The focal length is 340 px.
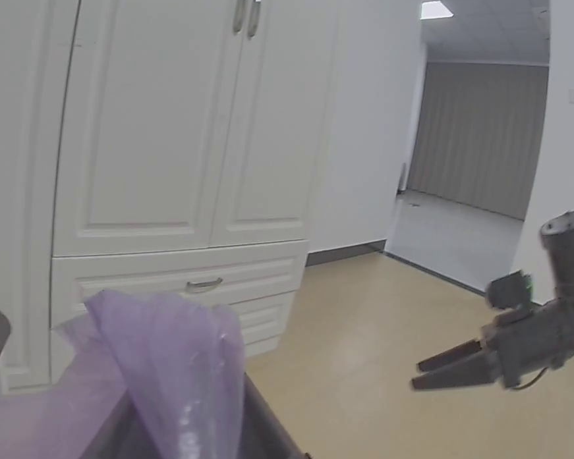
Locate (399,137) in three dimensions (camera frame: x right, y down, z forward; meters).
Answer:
(0.859, -0.654, 2.520)

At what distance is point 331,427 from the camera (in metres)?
0.975

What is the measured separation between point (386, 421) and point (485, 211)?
6599 millimetres

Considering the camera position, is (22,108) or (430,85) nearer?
(22,108)

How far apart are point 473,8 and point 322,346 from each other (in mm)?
4935

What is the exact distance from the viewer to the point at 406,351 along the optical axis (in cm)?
146.7

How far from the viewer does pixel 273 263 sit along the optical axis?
1083 mm

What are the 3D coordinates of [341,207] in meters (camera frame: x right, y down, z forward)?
(0.349, -0.134, 2.252)

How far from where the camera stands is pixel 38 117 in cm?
49.3

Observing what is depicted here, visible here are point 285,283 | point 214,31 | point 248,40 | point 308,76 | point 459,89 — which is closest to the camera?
point 214,31

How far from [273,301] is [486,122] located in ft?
22.266

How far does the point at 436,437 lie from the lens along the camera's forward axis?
0.997 m

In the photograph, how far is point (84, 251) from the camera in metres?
0.653

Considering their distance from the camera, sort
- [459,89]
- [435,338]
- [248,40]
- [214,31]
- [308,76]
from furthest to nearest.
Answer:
[459,89] > [435,338] > [308,76] > [248,40] > [214,31]

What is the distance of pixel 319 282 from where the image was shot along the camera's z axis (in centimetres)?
202.2

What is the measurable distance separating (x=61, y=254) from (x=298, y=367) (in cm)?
90.3

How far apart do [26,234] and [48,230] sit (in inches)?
1.81

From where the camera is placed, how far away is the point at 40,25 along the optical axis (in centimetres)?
43.1

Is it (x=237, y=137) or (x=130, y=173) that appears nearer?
(x=130, y=173)

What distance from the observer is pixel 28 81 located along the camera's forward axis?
0.455 m

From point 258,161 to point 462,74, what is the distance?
279.20 inches

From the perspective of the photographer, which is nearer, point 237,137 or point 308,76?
point 237,137

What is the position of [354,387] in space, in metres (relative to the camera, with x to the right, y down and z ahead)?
(0.247, 0.542, 1.179)
